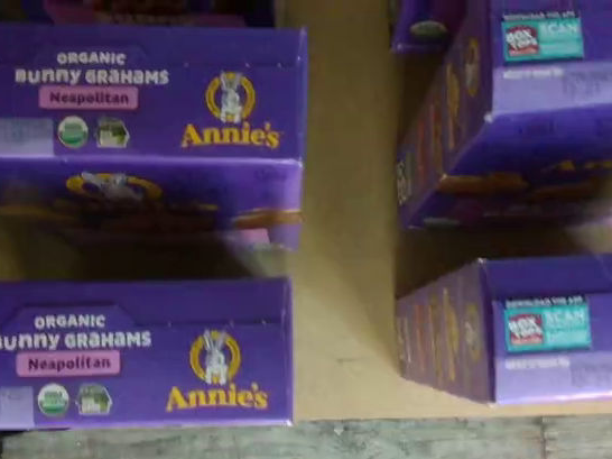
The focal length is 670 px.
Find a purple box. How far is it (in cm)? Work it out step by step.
Location: (18, 356)
Opposite edges: (92, 284), (94, 426)
Size in the image = √((94 - 92)² + (426 - 284)²) = 142 px
True size ≈ 4.4 cm
Distance = focal length · true size / size in the image = 670 · 4.4 / 142 = 20.8 cm
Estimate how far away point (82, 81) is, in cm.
21.6
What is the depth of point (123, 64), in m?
0.22
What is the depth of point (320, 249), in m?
0.41
